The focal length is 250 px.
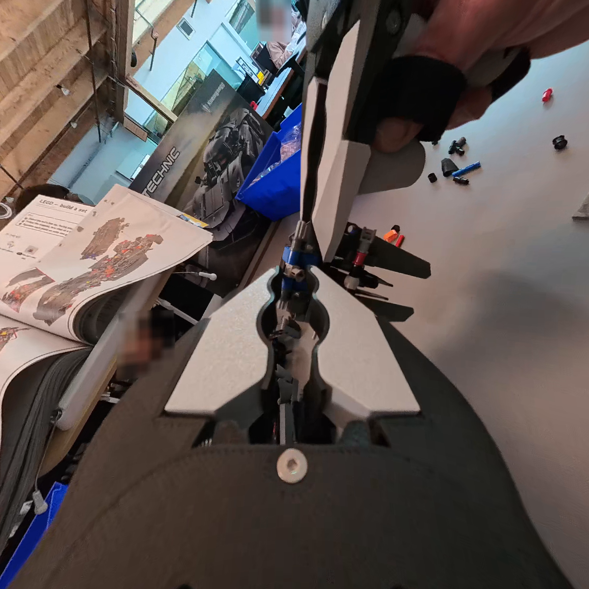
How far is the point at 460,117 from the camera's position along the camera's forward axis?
13.7 centimetres

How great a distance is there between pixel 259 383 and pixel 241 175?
0.58m

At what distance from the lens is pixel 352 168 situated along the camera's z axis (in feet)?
0.38

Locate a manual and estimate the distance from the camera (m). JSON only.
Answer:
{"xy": [95, 255], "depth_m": 0.375}

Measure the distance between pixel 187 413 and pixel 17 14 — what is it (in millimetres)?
5678

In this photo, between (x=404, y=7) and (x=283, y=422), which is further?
(x=283, y=422)

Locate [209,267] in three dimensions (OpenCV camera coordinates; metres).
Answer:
(-0.179, -0.057, 0.518)

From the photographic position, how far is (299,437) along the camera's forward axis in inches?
9.21

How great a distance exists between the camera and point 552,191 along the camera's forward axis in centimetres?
18.9

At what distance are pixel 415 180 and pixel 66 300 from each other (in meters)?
0.36

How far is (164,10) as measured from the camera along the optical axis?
489.6 cm

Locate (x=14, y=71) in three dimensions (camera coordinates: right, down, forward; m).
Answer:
(-4.154, -3.308, 3.663)

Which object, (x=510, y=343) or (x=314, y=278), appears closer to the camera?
(x=314, y=278)

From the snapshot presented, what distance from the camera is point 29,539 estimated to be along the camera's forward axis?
0.42m

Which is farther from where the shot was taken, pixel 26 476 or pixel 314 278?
pixel 26 476

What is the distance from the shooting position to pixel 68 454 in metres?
1.33

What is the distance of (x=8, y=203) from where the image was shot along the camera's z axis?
16.011 ft

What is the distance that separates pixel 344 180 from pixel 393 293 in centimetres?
16.0
